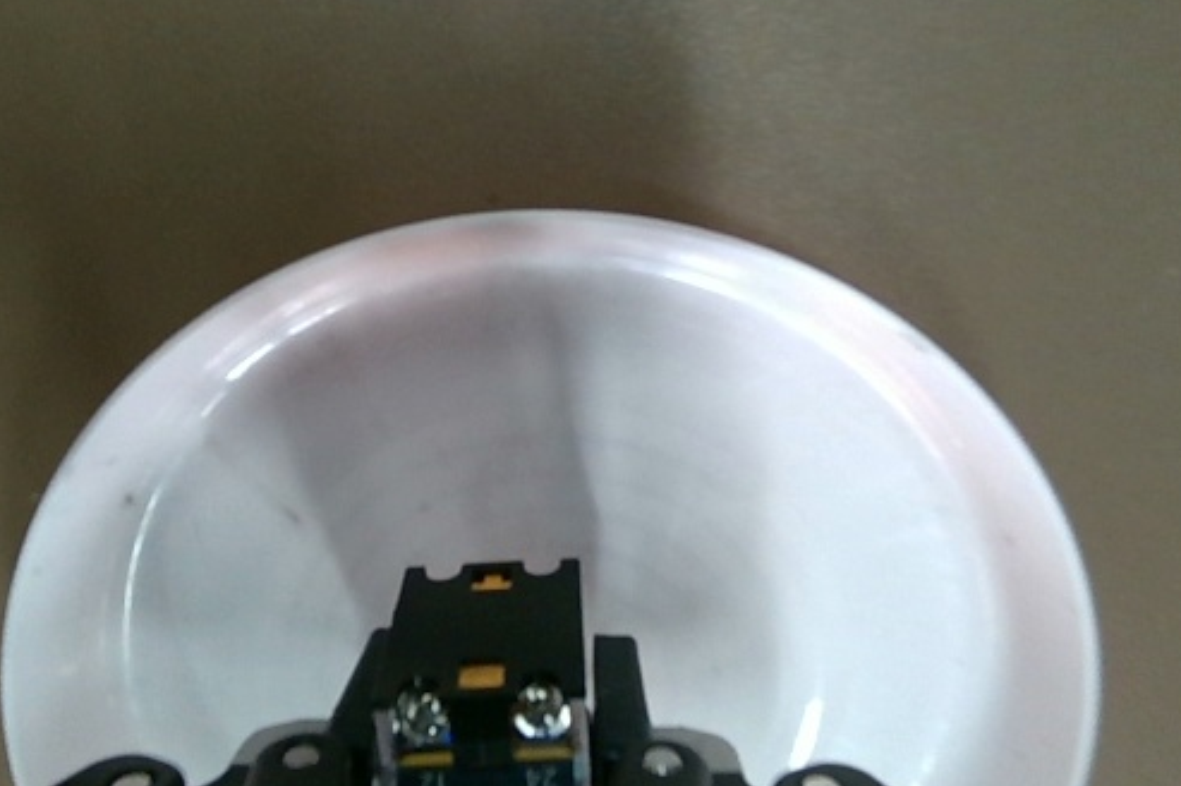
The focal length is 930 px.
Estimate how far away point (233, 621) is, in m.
0.167
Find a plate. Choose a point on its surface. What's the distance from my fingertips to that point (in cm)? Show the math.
Where the fingertips would meet: at (510, 691), depth ≈ 16.4 cm
Plate: at (791, 499), depth ≈ 15.9 cm
Forward = object depth − fingertip depth = 15.9 − 16.4 = -0.5 cm
Right of the fingertips ≈ 4.8 cm
Down from the fingertips ≈ -3.5 cm
Distance = √(forward² + right² + down²) = √((-0.5)² + 4.8² + (-3.5)²) = 6.0 cm
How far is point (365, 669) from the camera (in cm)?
14.1
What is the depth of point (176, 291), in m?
0.152
